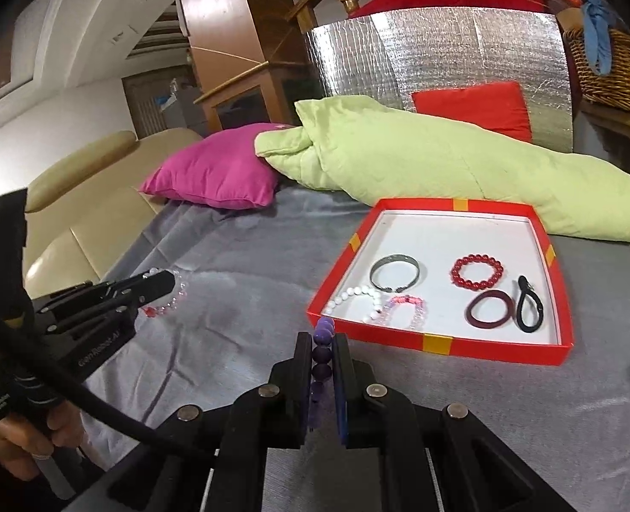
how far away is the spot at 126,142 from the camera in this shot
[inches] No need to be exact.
Around 28 inches.
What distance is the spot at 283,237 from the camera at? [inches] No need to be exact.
Around 19 inches.
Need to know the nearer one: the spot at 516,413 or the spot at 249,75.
The spot at 516,413.
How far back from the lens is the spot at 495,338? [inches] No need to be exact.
Around 8 inches.
